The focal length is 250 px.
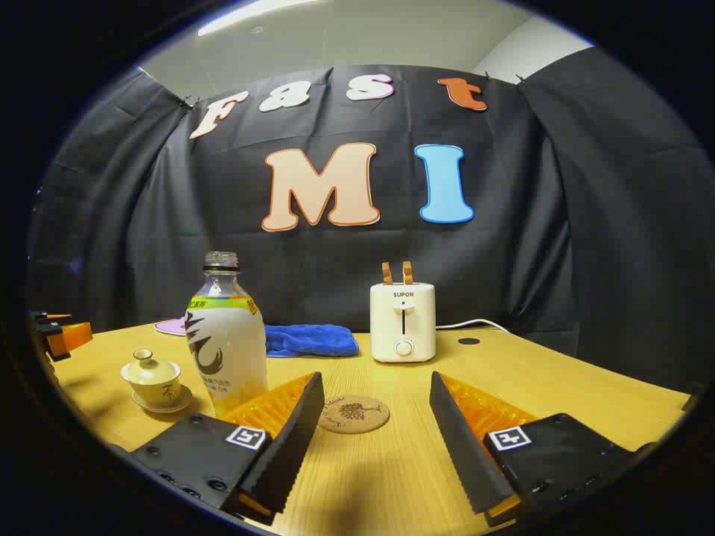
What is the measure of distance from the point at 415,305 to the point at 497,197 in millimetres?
585

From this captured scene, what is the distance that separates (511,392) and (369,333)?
497mm

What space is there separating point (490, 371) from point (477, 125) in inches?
38.37

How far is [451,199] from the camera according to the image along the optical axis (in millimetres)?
736

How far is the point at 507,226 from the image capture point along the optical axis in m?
0.708

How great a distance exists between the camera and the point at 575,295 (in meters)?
0.632

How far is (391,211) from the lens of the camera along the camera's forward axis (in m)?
0.759

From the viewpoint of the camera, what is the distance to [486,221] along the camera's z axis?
72.1 centimetres

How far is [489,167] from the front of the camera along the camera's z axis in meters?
0.719

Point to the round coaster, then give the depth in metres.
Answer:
(354, 414), 0.249 metres

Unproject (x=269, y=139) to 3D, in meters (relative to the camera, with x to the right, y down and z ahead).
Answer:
(-0.367, -0.579, 0.786)

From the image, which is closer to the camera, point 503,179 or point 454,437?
point 454,437

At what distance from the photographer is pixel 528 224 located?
0.707m

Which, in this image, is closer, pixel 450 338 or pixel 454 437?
pixel 454 437

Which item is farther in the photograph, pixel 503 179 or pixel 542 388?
pixel 503 179

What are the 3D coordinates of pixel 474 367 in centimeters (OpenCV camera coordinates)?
(21.8, 21.5, 38.1)

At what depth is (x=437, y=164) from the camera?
2.406 ft

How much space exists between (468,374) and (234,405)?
14.85 inches
